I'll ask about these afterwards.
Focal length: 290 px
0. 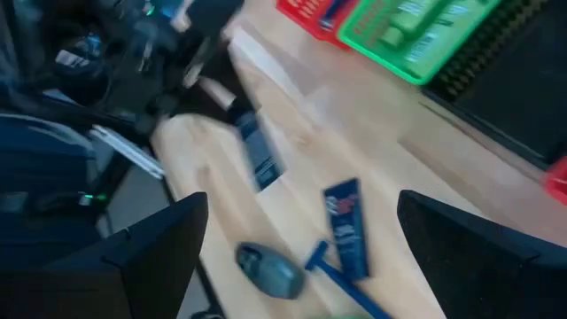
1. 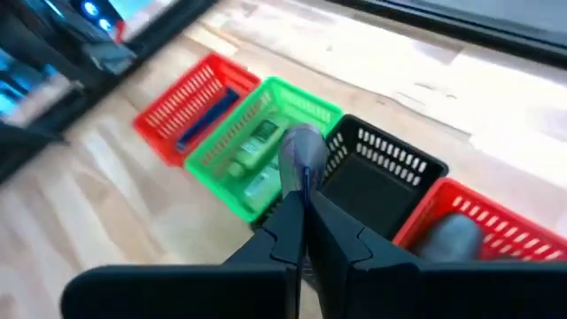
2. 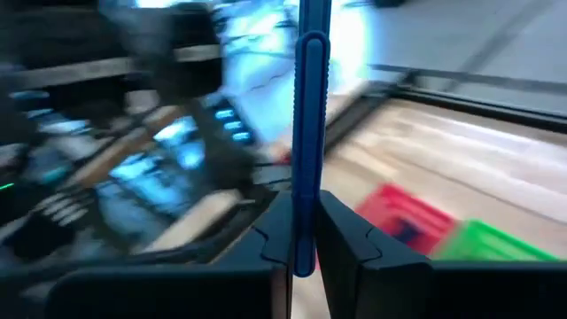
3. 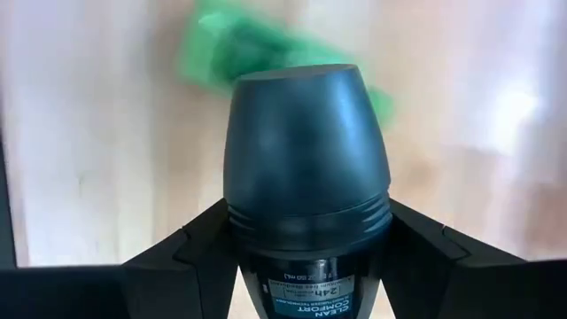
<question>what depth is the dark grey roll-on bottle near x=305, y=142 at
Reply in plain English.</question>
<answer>The distance from the camera to the dark grey roll-on bottle near x=305, y=142 is 70 millimeters.</answer>
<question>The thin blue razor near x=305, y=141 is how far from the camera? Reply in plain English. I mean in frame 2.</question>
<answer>The depth of the thin blue razor near x=305, y=141 is 86 millimeters.</answer>
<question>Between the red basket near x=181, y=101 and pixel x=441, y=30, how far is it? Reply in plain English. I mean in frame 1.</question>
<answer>The real-world distance between pixel x=441, y=30 and the red basket near x=181, y=101 is approximately 378 millimeters.</answer>
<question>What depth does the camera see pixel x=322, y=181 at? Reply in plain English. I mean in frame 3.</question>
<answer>Pixel x=322, y=181 has a depth from the camera of 71 millimeters.</answer>
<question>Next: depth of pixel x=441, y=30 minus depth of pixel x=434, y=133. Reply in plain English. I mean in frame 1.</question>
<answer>The offset in depth of pixel x=441, y=30 relative to pixel x=434, y=133 is 65 millimeters.</answer>
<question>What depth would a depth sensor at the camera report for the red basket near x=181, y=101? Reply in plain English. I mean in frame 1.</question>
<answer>Looking through the camera, the red basket near x=181, y=101 is about 418 millimeters away.</answer>
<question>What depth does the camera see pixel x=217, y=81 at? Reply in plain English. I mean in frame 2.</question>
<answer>Looking through the camera, pixel x=217, y=81 is about 221 millimeters away.</answer>
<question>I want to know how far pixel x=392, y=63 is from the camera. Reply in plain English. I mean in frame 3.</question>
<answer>Measured from the camera, pixel x=392, y=63 is 151 millimeters away.</answer>
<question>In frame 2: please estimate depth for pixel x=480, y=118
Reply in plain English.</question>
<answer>The camera's distance to pixel x=480, y=118 comes out to 490 millimeters.</answer>
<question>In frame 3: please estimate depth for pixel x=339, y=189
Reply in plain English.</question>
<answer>Looking through the camera, pixel x=339, y=189 is about 72 millimeters away.</answer>
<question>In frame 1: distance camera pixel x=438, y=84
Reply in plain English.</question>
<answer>The distance between the lens and pixel x=438, y=84 is 359 millimeters.</answer>
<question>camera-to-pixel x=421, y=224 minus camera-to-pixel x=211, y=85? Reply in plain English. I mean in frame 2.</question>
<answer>From the viewpoint, pixel x=421, y=224 is farther than pixel x=211, y=85 by approximately 173 millimeters.</answer>
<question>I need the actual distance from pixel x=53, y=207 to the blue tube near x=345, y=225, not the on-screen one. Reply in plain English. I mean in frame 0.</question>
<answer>The real-world distance between pixel x=53, y=207 and the blue tube near x=345, y=225 is approximately 683 millimeters.</answer>
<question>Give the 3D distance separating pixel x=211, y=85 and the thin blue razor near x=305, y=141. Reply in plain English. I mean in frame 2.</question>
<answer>The segment joining pixel x=211, y=85 and the thin blue razor near x=305, y=141 has a length of 153 millimeters.</answer>
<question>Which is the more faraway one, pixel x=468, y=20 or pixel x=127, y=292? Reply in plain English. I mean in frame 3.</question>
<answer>Of pixel x=468, y=20 and pixel x=127, y=292, the camera is farther from pixel x=468, y=20.</answer>
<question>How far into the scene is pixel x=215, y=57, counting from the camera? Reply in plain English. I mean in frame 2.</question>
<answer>Measured from the camera, pixel x=215, y=57 is 214 millimeters away.</answer>
